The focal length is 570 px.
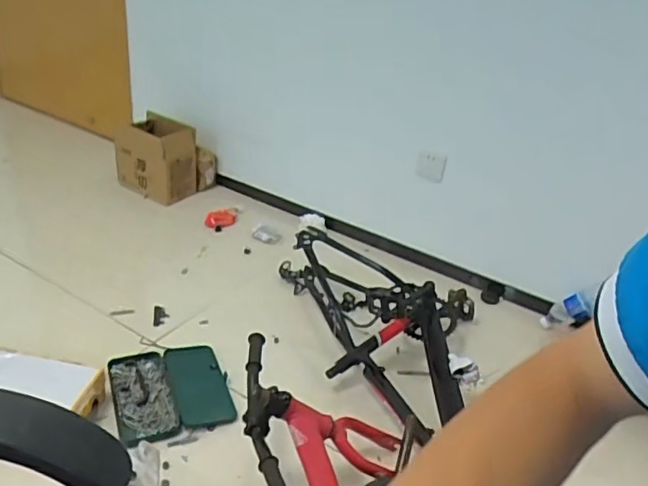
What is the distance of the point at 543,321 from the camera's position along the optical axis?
1.657 m

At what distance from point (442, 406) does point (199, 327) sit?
64.2cm

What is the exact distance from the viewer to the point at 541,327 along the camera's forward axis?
5.453ft

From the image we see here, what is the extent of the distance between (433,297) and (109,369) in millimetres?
782

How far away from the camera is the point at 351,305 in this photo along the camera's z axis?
1608 mm

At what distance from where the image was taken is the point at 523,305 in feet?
5.522

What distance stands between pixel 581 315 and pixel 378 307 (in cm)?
63.2

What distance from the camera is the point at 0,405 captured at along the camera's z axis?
38.5cm

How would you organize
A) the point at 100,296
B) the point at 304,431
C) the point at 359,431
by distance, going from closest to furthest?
the point at 304,431
the point at 359,431
the point at 100,296

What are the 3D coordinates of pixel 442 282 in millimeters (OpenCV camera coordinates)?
(366, 124, 1768)

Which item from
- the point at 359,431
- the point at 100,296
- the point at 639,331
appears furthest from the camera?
the point at 100,296

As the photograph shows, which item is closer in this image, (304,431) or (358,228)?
(304,431)

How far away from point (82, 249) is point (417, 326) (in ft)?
3.313

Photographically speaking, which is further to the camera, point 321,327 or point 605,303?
point 321,327

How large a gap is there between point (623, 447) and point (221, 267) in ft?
4.416

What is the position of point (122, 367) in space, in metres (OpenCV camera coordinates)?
(-0.454, 0.281, 1.286)

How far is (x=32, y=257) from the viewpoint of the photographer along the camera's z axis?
5.198 feet

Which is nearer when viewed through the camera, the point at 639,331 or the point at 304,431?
the point at 639,331

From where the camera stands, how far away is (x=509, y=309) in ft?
5.516

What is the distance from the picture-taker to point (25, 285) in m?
1.566

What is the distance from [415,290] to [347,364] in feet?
0.840

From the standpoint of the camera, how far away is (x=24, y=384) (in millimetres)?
1218

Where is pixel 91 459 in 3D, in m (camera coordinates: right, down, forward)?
(-0.161, 0.150, 0.396)
